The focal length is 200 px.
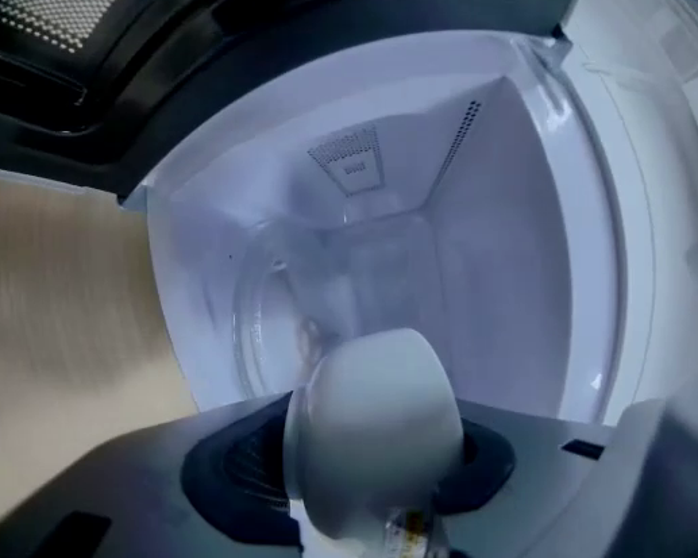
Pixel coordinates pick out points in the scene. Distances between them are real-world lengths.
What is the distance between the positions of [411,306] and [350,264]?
0.123m

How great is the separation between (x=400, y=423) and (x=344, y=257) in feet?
0.954

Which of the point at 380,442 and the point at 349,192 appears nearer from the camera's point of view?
the point at 380,442

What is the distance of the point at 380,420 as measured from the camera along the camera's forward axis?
0.065 m

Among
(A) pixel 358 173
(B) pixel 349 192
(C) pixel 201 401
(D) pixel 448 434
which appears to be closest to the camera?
(D) pixel 448 434

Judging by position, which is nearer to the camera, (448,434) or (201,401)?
(448,434)

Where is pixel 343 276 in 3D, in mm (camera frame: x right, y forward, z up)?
(-9, 342, 5)

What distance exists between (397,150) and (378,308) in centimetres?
24.4

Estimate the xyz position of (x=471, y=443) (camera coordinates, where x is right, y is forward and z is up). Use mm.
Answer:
(48, 58, -63)

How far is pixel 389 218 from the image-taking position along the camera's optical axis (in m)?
0.316

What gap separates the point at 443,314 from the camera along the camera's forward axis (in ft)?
1.026

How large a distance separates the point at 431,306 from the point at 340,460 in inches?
11.56

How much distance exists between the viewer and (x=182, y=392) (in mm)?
95

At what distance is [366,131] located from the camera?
0.424 feet

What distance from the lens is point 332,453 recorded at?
2.43 inches

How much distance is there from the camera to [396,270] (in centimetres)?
32.9

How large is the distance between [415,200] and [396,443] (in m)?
0.284

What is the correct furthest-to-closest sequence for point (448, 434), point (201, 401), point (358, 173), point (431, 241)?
point (431, 241)
point (358, 173)
point (201, 401)
point (448, 434)

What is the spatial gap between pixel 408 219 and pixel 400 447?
1.011 feet

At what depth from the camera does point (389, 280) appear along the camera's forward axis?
333 mm

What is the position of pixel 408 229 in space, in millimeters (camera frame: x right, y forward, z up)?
(95, 317, 81)

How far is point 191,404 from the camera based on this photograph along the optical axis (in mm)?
97
